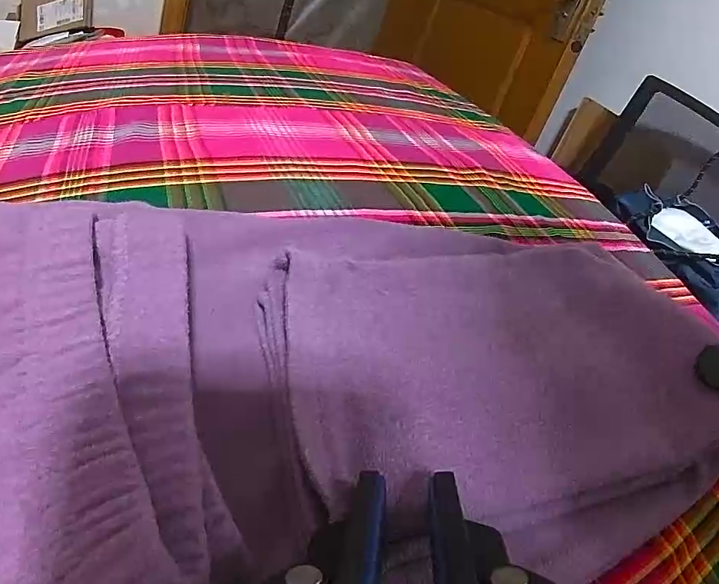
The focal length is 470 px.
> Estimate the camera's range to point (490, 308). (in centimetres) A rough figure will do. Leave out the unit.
18
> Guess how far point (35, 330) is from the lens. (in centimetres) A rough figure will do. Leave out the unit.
12
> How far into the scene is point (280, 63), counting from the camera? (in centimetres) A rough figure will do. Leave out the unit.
51
